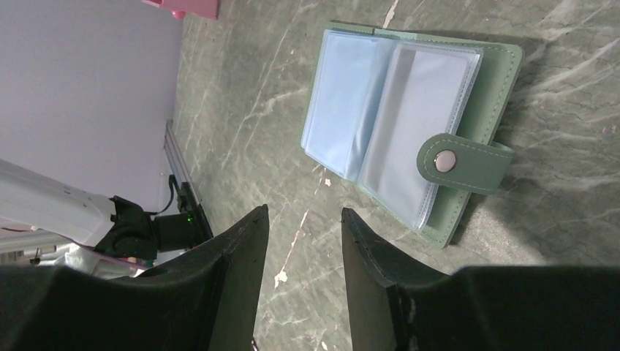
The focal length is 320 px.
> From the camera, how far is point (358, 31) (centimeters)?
21.9
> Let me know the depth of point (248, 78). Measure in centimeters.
37.1
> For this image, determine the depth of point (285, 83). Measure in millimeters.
306
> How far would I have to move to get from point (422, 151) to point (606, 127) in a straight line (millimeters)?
68
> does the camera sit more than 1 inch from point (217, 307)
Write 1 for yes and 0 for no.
1
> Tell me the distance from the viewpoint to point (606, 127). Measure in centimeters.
11.9
